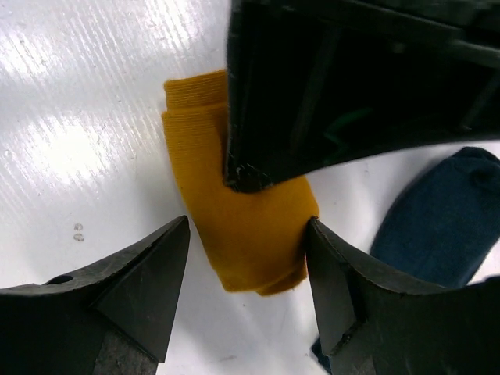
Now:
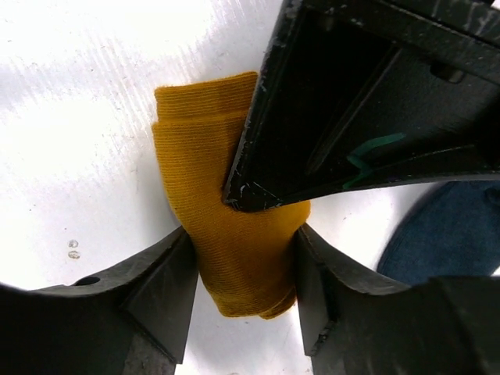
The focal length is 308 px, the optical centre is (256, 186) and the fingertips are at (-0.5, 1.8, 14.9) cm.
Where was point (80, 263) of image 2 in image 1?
[85, 246]
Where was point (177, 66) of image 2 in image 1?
[172, 62]
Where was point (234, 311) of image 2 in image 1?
[233, 286]
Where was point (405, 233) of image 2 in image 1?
[395, 216]
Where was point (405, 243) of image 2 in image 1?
[395, 226]
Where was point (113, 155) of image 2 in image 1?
[114, 144]
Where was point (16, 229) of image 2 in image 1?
[26, 213]
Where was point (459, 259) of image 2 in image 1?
[451, 243]
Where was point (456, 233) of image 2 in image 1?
[445, 216]
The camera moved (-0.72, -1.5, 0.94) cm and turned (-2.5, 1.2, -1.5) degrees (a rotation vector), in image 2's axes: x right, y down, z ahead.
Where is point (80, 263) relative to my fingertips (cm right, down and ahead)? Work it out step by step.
In image 1: (85, 246)
Lens distortion: small
Without the rotation = (85, 246) rotated by (2.5, -1.2, 1.5) degrees = (76, 228)
Disparity in y = 228 − 263 = -35 px
Pixels from centre = 228 − 186 = 42 px
Depth = (focal length × move down − pixels from centre × move ahead) ÷ disparity = (308 × (-1.5) − 42 × 0.94) ÷ (-35) = (-462 − 39.48) ÷ (-35) = -501.48 ÷ (-35) = 14.3 cm
Right of the camera = (x − centre x) × depth ÷ focal length = (80 − 256) × 14.3 ÷ 308 = -8.2 cm
Down from the camera = (y − centre y) × depth ÷ focal length = (263 − 186) × 14.3 ÷ 308 = 3.6 cm
Offset = (right, down, depth) − fingertips = (-8.2, 3.6, 14.3) − (-0.5, 1.8, 14.9) = (-7.7, 1.8, -0.6) cm
Between the fingers? no
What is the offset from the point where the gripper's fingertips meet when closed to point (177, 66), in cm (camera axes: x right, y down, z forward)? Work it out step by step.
In image 1: (172, 62)
Lens distortion: small
Without the rotation = (172, 62) rotated by (2.5, -1.2, 1.5) degrees = (167, 43)
Disparity in y = 43 − 66 = -23 px
Pixels from centre = 43 − 186 = -143 px
Depth = (focal length × move down − pixels from centre × move ahead) ÷ disparity = (308 × (-1.5) − (-143) × 0.94) ÷ (-23) = (-462 − (-134.42)) ÷ (-23) = -327.58 ÷ (-23) = 14.2 cm
Right of the camera = (x − centre x) × depth ÷ focal length = (177 − 256) × 14.2 ÷ 308 = -3.6 cm
Down from the camera = (y − centre y) × depth ÷ focal length = (66 − 186) × 14.2 ÷ 308 = -5.5 cm
Offset = (right, down, depth) − fingertips = (-3.6, -5.5, 14.2) − (-0.5, 1.8, 14.9) = (-3.1, -7.3, -0.7) cm
Between the fingers? no
